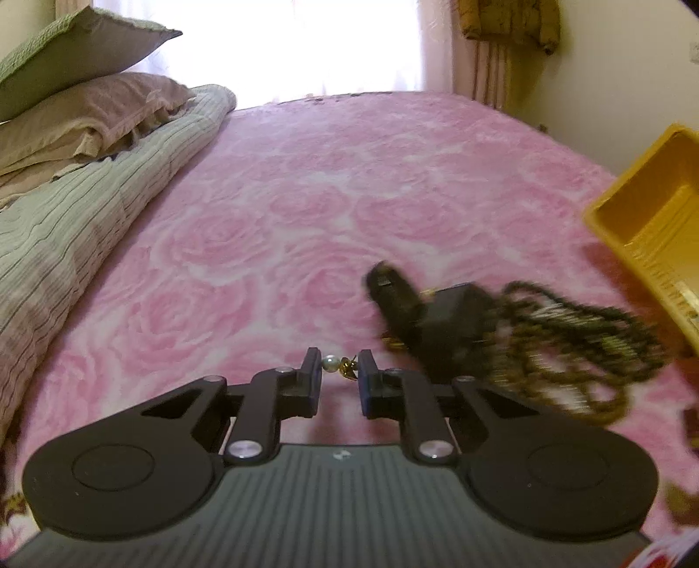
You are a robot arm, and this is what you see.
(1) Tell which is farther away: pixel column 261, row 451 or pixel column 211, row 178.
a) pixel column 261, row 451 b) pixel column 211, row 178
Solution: b
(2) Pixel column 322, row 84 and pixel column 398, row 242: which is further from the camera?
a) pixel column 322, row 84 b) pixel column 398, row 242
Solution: a
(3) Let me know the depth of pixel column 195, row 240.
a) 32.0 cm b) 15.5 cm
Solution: a
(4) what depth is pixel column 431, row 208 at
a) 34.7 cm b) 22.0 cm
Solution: a
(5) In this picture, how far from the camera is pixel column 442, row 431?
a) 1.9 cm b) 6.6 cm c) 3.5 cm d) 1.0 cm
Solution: b
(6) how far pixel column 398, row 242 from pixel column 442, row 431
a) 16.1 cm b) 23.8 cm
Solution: b
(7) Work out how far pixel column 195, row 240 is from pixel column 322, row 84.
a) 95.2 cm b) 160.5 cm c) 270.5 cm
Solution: b
